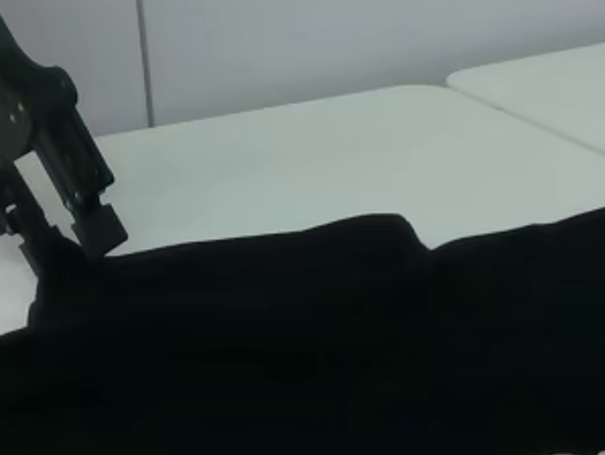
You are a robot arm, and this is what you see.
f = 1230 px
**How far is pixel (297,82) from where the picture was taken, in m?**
0.856 meters.

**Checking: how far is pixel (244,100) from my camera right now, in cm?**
84.4 centimeters.

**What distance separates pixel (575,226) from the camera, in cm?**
58.3 centimeters.

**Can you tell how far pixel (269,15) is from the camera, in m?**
0.828 meters.

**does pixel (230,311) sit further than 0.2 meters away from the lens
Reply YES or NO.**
YES.

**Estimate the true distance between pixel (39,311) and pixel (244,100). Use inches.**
13.5 inches.

